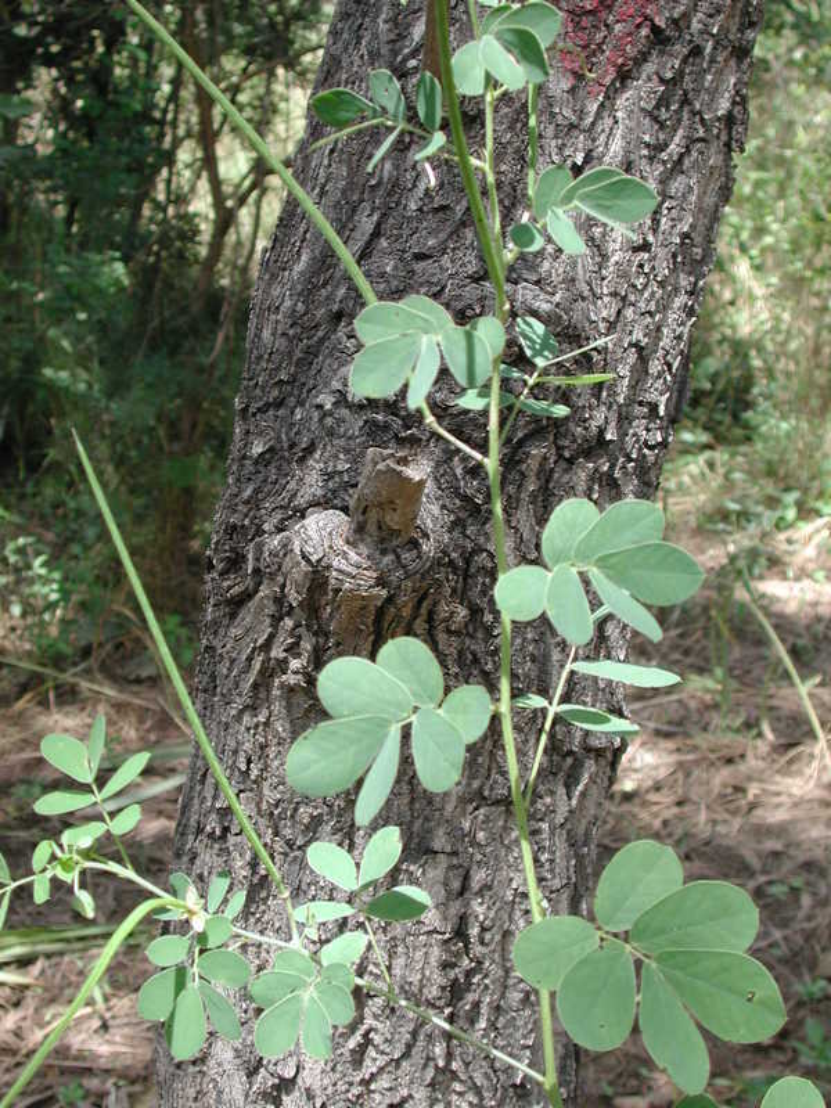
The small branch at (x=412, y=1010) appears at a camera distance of 17.7 inches.
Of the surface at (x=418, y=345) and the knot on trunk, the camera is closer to the surface at (x=418, y=345).
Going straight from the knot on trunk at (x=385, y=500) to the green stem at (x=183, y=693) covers 3.8 inches.
